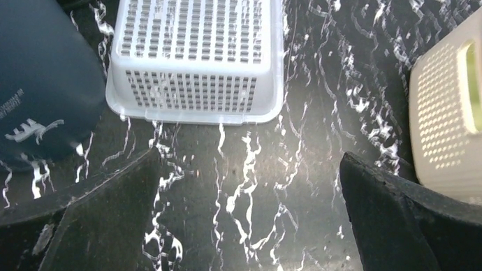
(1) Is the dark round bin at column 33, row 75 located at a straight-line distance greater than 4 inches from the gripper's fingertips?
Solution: Yes
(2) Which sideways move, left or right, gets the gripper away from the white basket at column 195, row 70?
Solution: right
